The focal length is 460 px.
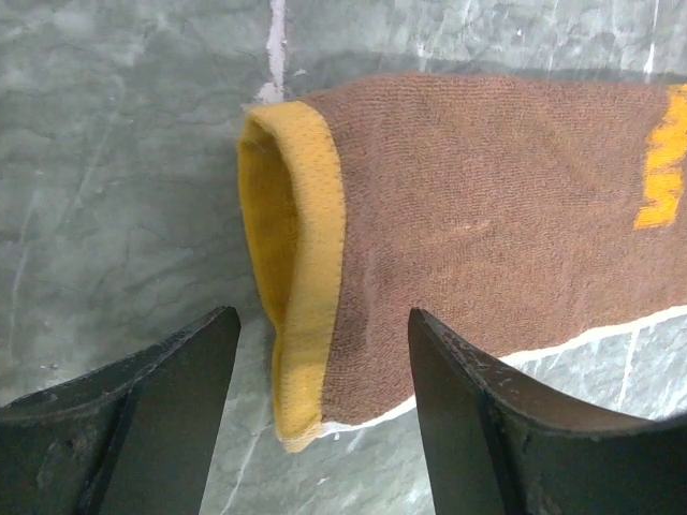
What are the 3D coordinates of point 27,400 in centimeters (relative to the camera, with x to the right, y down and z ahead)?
(-5.1, 2.3, 7.3)

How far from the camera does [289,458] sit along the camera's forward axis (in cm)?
17.9

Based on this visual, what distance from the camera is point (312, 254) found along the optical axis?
0.128 metres

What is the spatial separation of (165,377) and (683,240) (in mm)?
280

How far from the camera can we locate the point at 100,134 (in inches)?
4.78

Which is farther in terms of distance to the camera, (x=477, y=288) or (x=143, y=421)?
(x=477, y=288)

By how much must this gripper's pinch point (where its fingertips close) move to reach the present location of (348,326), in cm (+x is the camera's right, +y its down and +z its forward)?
(1.0, 0.5, 0.8)

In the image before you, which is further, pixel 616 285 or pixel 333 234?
pixel 616 285

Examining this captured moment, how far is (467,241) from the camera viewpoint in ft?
0.586

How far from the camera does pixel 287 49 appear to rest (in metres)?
0.138

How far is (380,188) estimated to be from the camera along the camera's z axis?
0.501ft

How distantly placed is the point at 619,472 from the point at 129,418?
0.067 metres

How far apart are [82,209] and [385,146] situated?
0.299ft

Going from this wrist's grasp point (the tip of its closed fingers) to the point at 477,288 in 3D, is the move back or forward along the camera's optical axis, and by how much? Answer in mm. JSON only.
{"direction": "forward", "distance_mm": 39}

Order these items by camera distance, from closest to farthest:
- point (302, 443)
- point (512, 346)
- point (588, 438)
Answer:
1. point (588, 438)
2. point (302, 443)
3. point (512, 346)

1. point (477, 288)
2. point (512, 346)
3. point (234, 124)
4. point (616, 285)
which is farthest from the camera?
point (616, 285)

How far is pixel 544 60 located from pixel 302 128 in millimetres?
121

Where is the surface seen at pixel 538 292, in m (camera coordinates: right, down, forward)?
(0.087, 0.016, 0.207)

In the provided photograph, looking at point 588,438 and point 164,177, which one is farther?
point 164,177

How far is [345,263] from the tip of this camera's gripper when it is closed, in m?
0.018

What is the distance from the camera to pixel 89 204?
12.4 centimetres

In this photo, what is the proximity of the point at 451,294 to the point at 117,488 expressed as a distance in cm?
13.8

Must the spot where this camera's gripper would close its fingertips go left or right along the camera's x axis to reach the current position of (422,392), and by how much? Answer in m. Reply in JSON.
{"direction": "right", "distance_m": 0.028}

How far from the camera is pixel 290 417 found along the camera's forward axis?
15.4cm

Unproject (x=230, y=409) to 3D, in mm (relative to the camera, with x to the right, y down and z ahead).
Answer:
(-40, 53, 161)

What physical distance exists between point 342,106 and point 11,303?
107mm

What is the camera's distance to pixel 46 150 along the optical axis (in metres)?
0.117
